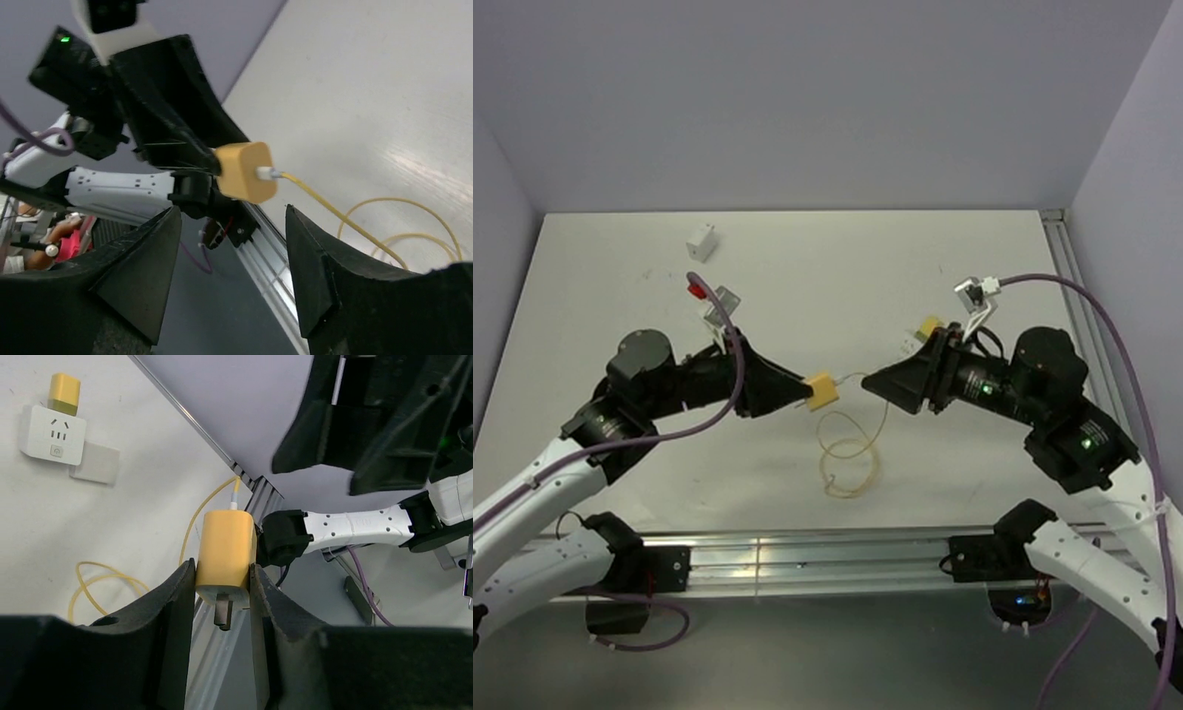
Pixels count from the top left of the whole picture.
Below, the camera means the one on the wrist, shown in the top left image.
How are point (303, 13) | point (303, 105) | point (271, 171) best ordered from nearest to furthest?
point (271, 171) → point (303, 105) → point (303, 13)

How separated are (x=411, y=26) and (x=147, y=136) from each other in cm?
45.5

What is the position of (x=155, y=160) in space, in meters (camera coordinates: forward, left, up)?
(0.258, 0.077, 0.013)

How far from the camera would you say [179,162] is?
9.73 inches

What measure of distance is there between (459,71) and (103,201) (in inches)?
23.68

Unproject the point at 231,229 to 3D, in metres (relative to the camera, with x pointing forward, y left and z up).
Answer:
(0.609, 0.023, -0.112)

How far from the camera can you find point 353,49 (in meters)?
0.530

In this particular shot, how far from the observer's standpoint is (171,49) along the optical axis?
0.795 feet

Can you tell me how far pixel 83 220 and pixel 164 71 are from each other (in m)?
1.408

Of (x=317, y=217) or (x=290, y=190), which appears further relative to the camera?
(x=290, y=190)

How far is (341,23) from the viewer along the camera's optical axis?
57.4cm

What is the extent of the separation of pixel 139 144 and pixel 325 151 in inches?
13.58

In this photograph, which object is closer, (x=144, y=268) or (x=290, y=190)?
(x=144, y=268)

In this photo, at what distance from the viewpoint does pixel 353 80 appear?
50.8 centimetres

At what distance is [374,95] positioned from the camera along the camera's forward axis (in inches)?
18.38

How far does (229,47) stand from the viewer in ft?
2.571

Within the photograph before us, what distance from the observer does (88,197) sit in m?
0.527
